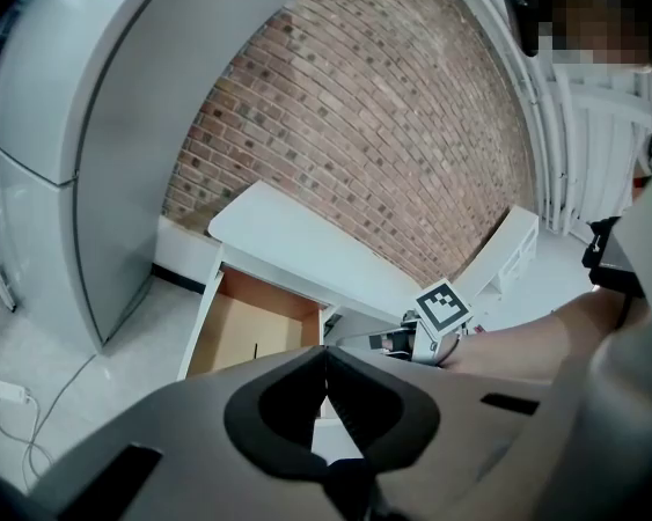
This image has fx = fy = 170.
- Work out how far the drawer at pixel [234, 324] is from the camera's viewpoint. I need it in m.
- About 0.40 m.
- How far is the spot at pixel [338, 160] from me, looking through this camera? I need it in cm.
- Approximately 76 cm.
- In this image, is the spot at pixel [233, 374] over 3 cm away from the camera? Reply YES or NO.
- YES
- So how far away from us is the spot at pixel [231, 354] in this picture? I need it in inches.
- Approximately 14 in.
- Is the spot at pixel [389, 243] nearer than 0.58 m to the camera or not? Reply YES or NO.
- NO
